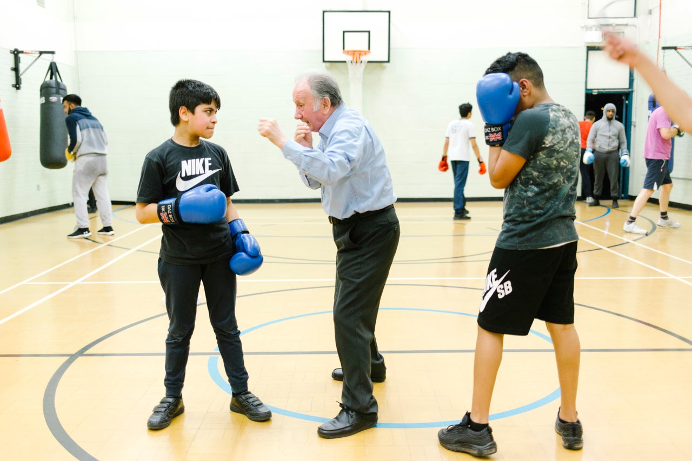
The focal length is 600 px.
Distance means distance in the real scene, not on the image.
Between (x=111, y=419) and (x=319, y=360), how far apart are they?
1157 millimetres

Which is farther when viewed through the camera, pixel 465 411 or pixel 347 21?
pixel 347 21

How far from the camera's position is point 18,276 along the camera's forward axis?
5582 millimetres

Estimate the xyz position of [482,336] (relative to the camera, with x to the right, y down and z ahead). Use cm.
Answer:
(54, 42, 240)

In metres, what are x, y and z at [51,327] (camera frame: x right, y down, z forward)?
(-1.98, 0.65, 4.04)

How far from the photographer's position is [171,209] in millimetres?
2527

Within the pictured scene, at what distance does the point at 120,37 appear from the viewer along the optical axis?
37.6 feet

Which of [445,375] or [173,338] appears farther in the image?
[445,375]

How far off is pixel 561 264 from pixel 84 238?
6767 millimetres

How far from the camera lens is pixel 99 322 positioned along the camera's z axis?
4.14 m

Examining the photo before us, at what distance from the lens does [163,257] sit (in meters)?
2.71

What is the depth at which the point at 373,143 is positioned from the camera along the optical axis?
2535 millimetres

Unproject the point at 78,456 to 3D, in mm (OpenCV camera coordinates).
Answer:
(-1054, 889, 2367)

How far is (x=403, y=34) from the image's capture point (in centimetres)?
1155

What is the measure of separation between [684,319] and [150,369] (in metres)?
3.48

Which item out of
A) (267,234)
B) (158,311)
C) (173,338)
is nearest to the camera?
(173,338)

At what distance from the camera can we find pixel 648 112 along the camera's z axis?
1128cm

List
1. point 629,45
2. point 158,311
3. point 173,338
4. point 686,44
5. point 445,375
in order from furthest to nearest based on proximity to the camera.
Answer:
point 686,44, point 158,311, point 445,375, point 173,338, point 629,45

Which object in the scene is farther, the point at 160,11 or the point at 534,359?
the point at 160,11

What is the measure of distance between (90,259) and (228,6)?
22.5ft

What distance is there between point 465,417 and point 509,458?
0.22m

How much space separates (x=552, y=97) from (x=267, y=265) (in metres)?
7.62

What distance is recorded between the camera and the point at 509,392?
9.68 feet
